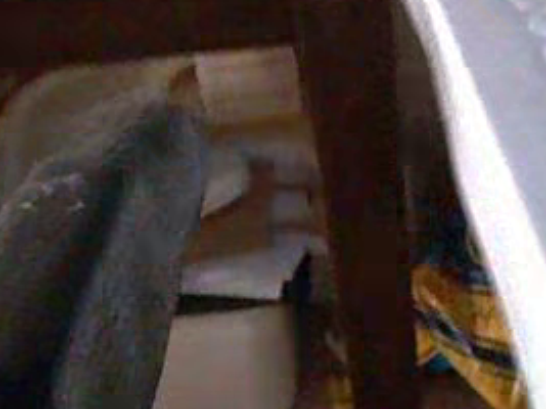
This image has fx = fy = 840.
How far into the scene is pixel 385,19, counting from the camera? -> 51.9 cm
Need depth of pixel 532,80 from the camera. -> 25.2 cm
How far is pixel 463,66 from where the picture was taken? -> 27.3 cm
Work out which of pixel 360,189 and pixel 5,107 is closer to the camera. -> Pixel 360,189
